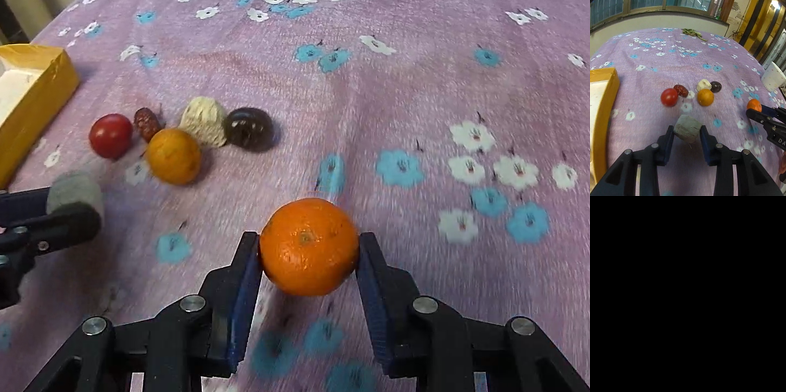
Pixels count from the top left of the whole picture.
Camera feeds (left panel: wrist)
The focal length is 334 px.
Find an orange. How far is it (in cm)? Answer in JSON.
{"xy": [309, 246], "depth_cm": 10.2}
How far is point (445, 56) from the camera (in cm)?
21.7
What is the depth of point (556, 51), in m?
0.215
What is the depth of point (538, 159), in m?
0.161
